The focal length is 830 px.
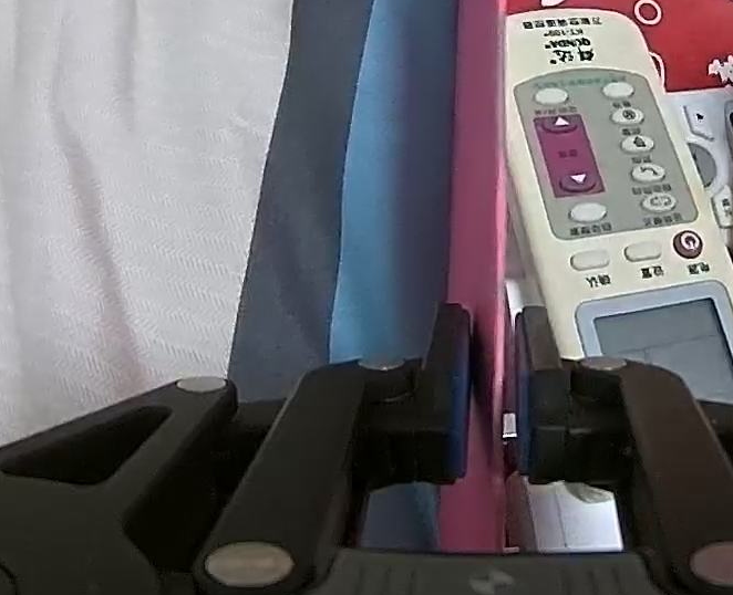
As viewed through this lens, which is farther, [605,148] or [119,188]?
[119,188]

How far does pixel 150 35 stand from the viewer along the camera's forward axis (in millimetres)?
270

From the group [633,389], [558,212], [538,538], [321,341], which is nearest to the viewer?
[633,389]

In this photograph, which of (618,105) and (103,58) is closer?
(618,105)

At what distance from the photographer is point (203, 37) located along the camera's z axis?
0.887 ft

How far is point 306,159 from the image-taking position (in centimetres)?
25.7

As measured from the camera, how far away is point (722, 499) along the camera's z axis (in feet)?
0.23

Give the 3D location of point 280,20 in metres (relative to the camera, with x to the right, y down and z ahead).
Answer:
(-0.031, -0.094, 0.274)

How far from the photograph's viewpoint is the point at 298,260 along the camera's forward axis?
24.6cm

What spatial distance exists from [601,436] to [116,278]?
17.7cm

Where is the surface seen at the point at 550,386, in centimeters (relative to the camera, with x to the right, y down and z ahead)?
(2.4, 1.2, 10.7)

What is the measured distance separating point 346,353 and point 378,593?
0.575 feet

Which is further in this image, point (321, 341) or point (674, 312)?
point (321, 341)

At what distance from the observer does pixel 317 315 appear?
24.1cm

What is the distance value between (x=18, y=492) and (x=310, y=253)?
0.18 meters

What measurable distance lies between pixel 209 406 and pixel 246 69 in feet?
0.64

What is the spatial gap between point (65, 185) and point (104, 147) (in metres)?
0.02

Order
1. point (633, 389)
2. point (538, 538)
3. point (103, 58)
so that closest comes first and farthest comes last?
1. point (633, 389)
2. point (538, 538)
3. point (103, 58)

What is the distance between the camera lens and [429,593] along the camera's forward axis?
62mm

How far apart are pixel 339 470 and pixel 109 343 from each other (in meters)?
0.17

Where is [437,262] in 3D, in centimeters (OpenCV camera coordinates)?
(2.1, -1.0, 24.8)

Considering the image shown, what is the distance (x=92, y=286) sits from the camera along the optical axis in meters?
0.24

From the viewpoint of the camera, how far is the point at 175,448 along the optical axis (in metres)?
0.08
